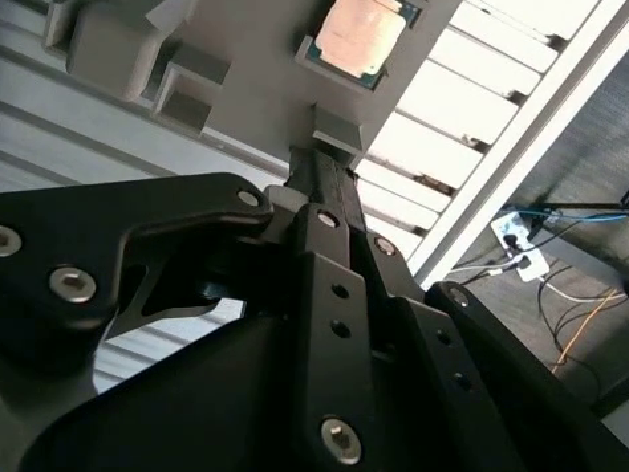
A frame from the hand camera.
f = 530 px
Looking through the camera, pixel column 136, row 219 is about 3.5 inches away.
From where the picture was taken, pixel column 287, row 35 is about 12.5 inches away.
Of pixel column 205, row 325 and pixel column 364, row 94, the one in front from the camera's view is pixel column 364, row 94.
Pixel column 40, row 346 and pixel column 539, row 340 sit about 69.3 inches from each other.
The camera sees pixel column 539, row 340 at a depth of 64.7 inches.
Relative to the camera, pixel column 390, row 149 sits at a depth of 14.5 inches.
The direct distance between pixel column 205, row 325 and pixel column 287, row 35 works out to 10.3 inches.
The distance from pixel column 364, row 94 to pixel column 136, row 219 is 10.7 inches.
